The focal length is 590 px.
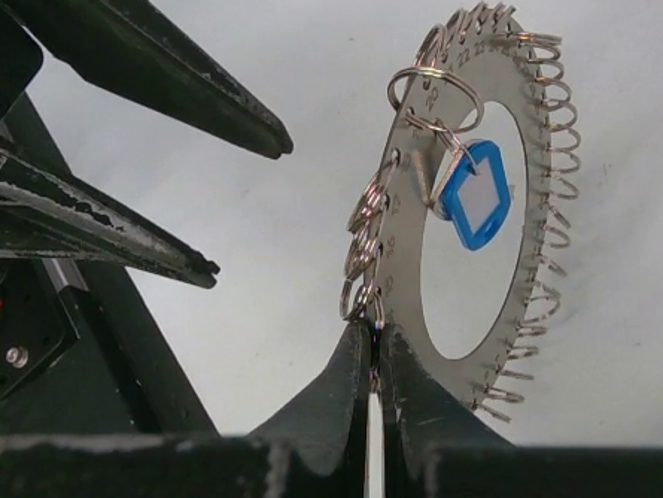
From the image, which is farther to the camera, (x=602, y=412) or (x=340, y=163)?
(x=340, y=163)

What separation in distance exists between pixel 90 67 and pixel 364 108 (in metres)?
0.236

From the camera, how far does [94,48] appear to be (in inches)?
5.46

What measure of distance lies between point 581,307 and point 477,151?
15.2cm

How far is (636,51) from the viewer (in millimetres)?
309

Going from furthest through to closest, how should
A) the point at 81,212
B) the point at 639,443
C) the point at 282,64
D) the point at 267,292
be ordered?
1. the point at 282,64
2. the point at 267,292
3. the point at 639,443
4. the point at 81,212

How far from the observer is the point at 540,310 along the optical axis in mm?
284

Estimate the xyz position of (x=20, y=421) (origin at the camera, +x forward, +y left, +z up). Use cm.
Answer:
(38.8, 20.1, -11.2)

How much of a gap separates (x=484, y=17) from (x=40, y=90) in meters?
0.450

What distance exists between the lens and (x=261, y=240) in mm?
367

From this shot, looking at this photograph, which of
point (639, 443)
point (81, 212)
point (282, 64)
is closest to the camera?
point (81, 212)

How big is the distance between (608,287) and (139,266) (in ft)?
0.747

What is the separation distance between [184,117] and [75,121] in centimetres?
37.6

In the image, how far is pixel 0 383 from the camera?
403 millimetres

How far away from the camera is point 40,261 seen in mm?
432

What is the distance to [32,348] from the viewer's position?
399 mm

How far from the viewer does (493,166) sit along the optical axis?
16.9 cm

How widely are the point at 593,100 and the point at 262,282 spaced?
0.707 ft

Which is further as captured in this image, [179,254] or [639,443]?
[639,443]

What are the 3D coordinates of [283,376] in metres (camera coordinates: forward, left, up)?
(0.330, 0.026, -0.072)

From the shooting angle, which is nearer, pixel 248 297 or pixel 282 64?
pixel 248 297

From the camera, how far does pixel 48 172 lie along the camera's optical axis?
11.5 centimetres

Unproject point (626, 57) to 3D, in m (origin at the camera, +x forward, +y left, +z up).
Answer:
(0.311, -0.163, 0.106)
